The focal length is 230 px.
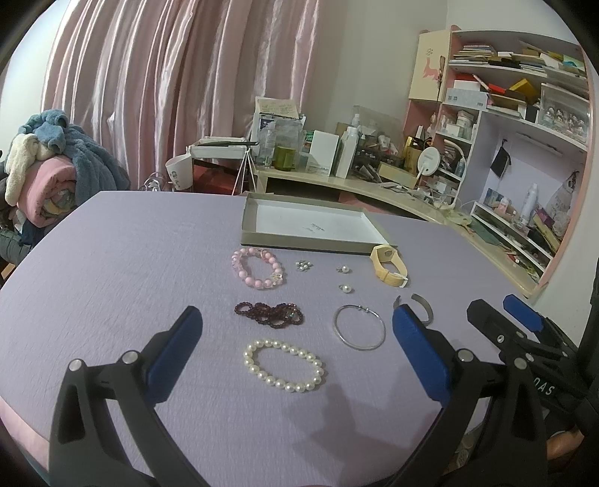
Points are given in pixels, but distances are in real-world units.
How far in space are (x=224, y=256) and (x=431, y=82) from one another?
1419 millimetres

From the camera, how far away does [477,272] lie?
0.456 m

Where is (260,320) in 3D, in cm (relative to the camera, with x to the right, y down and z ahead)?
(-4.4, 8.5, 24.8)

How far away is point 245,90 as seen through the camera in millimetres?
946

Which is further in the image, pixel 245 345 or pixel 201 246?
pixel 201 246

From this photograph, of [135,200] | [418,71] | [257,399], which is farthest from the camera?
[418,71]

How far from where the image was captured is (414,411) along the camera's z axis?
0.169 metres

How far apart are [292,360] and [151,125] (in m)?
1.196

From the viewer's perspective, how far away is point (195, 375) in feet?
0.569

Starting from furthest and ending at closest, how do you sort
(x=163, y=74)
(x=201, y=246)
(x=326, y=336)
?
(x=163, y=74) → (x=201, y=246) → (x=326, y=336)

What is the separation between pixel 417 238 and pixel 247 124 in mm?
961

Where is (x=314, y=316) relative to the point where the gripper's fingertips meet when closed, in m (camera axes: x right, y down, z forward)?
(0.019, 0.053, 0.141)

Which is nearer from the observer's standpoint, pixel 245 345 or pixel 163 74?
pixel 245 345

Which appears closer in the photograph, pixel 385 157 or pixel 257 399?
pixel 257 399

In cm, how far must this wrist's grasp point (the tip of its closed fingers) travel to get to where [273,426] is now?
12.1

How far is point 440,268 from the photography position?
0.435 meters

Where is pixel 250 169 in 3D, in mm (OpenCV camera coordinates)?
(-172, -268, 775)

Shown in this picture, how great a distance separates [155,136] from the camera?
87.8cm

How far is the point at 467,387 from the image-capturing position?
0.048 metres

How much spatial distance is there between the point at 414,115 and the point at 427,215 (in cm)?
84.3

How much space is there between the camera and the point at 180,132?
0.920 meters

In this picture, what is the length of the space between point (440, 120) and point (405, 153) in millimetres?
317

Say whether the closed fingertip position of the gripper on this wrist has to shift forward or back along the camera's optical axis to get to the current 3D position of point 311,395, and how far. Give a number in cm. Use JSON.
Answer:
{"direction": "forward", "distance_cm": 5.1}

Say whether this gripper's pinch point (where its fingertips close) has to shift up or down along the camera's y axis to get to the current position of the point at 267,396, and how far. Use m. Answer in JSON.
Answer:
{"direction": "down", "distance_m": 0.101}

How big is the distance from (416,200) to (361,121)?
1.797 ft

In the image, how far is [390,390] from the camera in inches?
7.59

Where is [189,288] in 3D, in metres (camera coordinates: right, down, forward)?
(-0.139, 0.055, 0.268)
